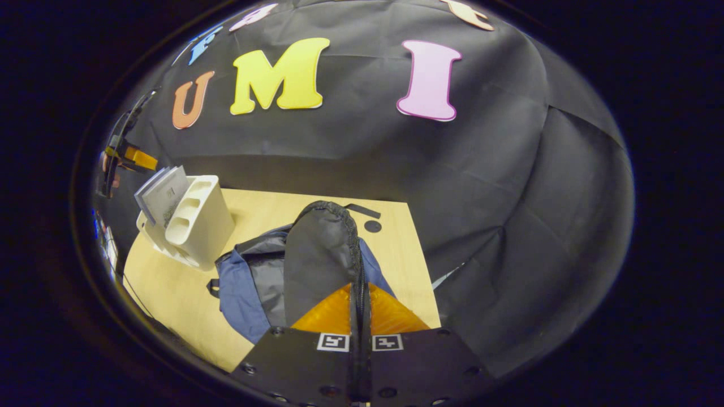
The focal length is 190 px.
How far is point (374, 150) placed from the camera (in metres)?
0.529

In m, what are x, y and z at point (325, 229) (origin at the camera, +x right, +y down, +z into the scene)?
(-0.032, 0.009, 0.181)

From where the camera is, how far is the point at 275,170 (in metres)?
0.610

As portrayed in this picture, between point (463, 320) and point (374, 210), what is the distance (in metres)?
0.758

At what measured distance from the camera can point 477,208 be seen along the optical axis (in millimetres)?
577

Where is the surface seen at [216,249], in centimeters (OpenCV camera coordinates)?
(-42.0, 9.4, 43.1)

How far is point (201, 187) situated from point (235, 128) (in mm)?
286

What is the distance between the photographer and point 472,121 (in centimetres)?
38.8

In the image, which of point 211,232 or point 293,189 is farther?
point 293,189

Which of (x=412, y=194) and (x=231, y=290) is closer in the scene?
(x=231, y=290)

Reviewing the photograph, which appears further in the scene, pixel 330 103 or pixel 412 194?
pixel 412 194

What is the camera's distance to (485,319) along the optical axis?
0.560 m

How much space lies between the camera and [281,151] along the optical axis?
1.801ft

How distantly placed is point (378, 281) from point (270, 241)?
0.971ft

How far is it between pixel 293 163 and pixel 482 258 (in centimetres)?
86.5

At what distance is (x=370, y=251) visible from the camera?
0.512m

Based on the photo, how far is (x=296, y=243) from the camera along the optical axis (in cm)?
20.1

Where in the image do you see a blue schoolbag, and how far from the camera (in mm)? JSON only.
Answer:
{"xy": [240, 294], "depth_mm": 354}
